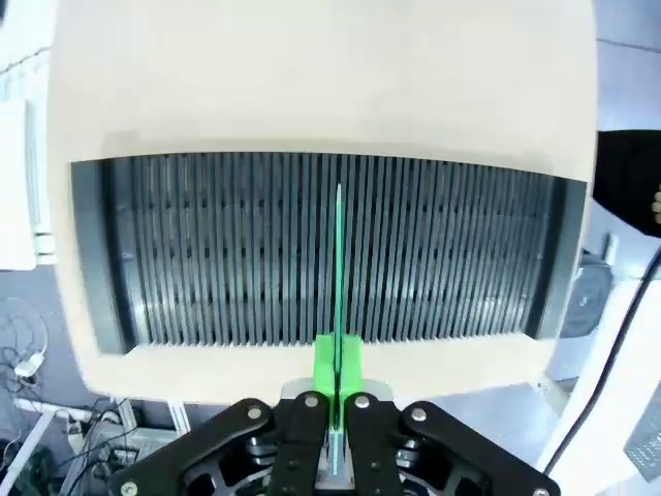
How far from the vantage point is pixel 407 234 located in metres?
0.33

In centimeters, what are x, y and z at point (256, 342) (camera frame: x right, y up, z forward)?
(-7.0, -8.1, 34.3)

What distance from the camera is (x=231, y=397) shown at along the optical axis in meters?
0.38

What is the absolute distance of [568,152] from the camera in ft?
1.13

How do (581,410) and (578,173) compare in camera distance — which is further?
(581,410)

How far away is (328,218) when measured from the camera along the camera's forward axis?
0.31 meters

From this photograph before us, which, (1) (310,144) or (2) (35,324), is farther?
(2) (35,324)

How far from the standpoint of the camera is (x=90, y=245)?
26.6 centimetres

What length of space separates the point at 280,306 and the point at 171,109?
0.20m

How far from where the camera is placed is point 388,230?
325mm

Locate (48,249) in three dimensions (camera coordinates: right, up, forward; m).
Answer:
(-0.407, 0.011, 0.425)

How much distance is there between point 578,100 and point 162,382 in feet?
1.86

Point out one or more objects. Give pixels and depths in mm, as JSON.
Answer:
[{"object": "rack", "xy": [208, 249], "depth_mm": 307}]

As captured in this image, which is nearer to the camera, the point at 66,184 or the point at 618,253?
the point at 66,184

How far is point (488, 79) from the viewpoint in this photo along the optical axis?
31.0 cm

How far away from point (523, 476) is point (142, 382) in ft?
1.29

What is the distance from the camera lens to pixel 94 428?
1.21m

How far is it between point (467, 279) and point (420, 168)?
12.0 cm
